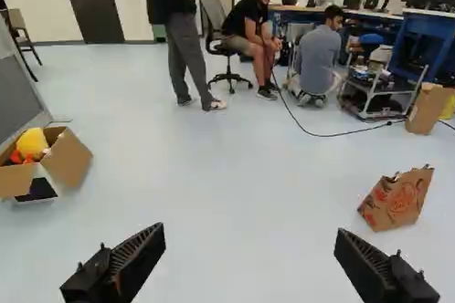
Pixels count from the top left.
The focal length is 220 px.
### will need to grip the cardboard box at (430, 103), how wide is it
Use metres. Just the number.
0.24

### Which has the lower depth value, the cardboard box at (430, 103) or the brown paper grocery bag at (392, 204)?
brown paper grocery bag

